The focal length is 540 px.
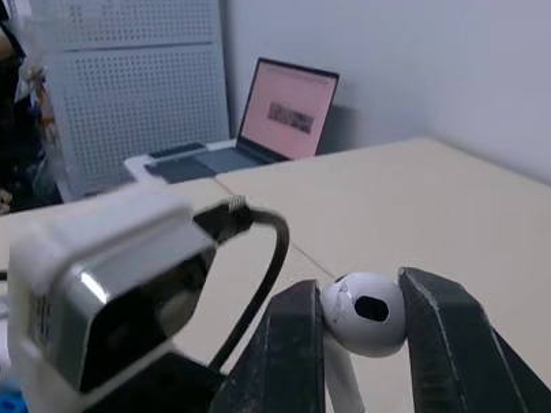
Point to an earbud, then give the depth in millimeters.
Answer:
[363,314], 93 millimeters

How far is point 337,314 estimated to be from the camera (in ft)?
0.313

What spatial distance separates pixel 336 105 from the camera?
1.248 m

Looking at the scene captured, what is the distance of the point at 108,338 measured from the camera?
0.435 ft

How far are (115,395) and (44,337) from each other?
0.116ft

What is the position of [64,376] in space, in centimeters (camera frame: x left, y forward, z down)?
(5.4, 13.8, 4.4)

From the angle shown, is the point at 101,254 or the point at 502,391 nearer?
the point at 502,391

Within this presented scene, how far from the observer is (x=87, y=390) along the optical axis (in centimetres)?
14.4

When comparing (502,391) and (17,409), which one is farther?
(17,409)

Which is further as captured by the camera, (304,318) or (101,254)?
(101,254)

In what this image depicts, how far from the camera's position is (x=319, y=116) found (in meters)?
1.139

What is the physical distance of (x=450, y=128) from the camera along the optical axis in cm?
93.4

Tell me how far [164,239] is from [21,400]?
88 millimetres

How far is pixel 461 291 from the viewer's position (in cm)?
8.2

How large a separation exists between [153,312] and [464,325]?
0.092 m

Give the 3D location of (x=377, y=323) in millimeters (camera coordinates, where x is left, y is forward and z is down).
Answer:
(-18, 92, 21)

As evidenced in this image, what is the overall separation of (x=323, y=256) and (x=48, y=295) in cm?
42.5

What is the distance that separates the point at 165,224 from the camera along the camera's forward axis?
5.47 inches
